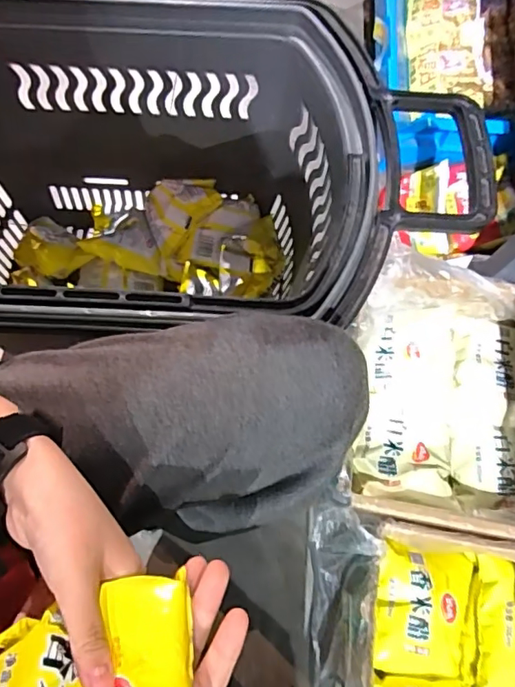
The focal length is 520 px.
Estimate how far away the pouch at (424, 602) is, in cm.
53.5
